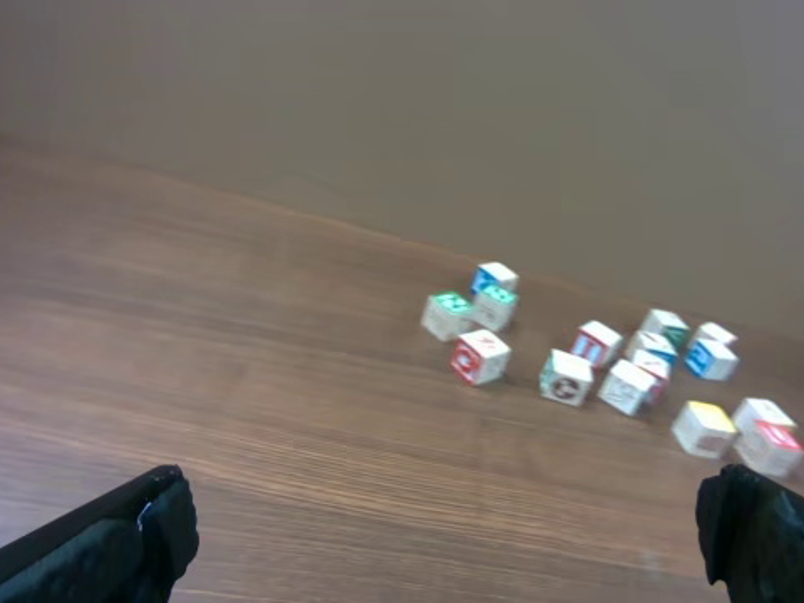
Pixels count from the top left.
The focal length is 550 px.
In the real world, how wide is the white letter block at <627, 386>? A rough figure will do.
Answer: Approximately 4 cm.
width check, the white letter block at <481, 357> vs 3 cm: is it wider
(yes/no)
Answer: yes
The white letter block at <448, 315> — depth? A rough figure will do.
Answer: The camera is 45 cm from the white letter block at <448, 315>.
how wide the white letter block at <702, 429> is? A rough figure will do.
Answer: 4 cm
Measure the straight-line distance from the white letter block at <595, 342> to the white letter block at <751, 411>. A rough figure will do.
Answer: I get 14 cm.
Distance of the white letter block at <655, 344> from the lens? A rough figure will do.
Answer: It's about 51 cm away.
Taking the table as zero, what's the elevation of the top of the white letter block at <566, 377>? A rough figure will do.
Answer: Its top is 3 cm up.
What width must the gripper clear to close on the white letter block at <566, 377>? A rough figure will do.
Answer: Something like 4 cm.
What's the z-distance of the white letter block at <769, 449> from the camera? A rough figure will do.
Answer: Depth: 42 cm.
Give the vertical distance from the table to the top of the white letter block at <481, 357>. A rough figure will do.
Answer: It reaches 3 cm.
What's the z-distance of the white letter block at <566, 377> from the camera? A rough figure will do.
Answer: The camera is 42 cm from the white letter block at <566, 377>.
